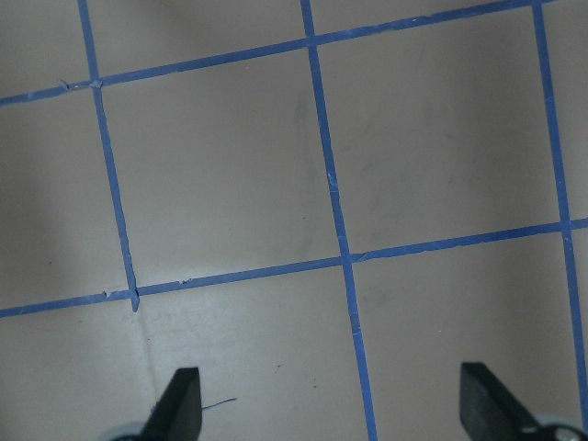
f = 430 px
Question: How far from the camera would you say pixel x=298, y=166 is in metres? Number only.
Answer: 0.470

Question: How far from the camera would you say pixel x=482, y=175 is in metres? Number only.
Answer: 0.459

Question: How far from the camera would you say pixel x=206, y=252 is in metres? Number only.
Answer: 0.483

Question: How far from the camera would you say pixel x=449, y=386 is in metres? Number only.
Answer: 0.480

Question: How far from the camera would you say pixel x=420, y=136 is in metres? Number only.
Answer: 0.459

Question: How far from the camera would you say pixel x=447, y=300 is in metres? Number only.
Answer: 0.472

Question: Pixel x=94, y=21 — depth in metres? Number only.
Answer: 0.470

